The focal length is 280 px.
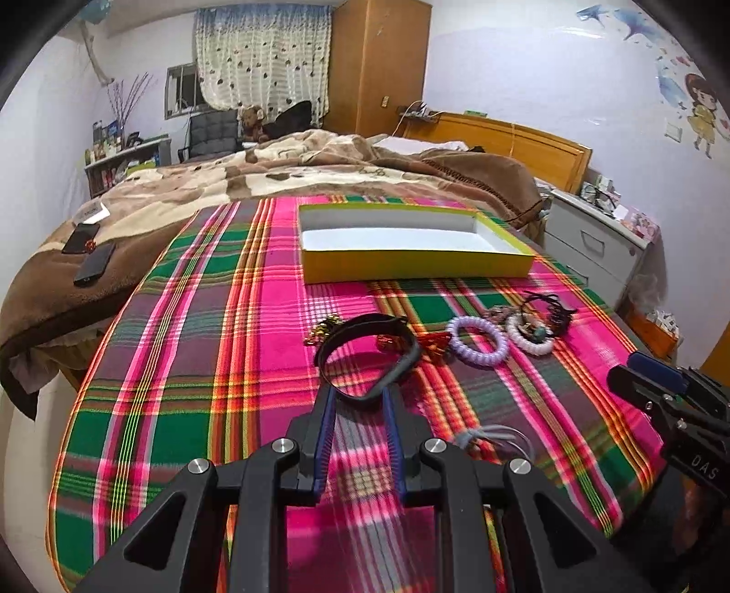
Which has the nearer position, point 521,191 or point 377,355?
point 377,355

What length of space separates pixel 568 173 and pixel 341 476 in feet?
4.866

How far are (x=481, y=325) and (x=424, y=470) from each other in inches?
6.98

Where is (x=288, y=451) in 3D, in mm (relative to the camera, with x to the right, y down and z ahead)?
(-22, 39, 74)

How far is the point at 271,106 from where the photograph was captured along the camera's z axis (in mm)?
1958

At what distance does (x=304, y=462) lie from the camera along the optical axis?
0.073 m

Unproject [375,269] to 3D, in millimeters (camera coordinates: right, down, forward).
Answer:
(13, -46, 262)

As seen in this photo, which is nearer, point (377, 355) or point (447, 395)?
point (447, 395)

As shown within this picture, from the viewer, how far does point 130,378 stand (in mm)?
148

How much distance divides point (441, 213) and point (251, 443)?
396mm

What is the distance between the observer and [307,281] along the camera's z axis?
254mm

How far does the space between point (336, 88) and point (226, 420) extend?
2.675 m

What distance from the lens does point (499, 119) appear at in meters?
1.219

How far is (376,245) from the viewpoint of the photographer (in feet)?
1.100

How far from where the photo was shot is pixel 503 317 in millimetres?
238

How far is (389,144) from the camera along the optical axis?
1574 mm

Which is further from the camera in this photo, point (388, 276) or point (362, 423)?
point (388, 276)
